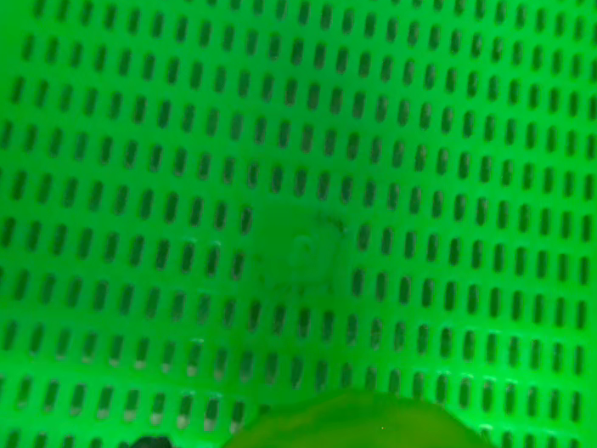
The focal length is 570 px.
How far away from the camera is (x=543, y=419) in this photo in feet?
0.516

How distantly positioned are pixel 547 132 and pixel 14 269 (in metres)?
0.152

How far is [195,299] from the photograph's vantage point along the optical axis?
0.164 metres

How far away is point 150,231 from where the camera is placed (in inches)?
6.49

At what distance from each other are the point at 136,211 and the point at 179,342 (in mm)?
35

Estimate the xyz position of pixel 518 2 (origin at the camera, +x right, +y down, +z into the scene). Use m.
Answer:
(0.069, -0.065, 0.163)

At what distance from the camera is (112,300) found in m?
0.164

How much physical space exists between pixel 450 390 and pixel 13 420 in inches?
4.36

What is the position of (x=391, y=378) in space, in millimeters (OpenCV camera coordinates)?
(27, 39, 161)

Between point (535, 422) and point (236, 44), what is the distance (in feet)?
0.431

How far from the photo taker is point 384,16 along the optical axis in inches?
6.53

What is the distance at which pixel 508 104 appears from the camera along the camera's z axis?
163mm

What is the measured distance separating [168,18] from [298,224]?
6.7cm

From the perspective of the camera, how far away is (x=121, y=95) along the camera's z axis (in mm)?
168

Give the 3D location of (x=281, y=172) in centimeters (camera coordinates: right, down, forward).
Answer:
(-0.4, -1.5, 16.7)

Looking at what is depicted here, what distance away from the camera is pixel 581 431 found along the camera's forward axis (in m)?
0.157

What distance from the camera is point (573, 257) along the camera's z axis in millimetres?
159
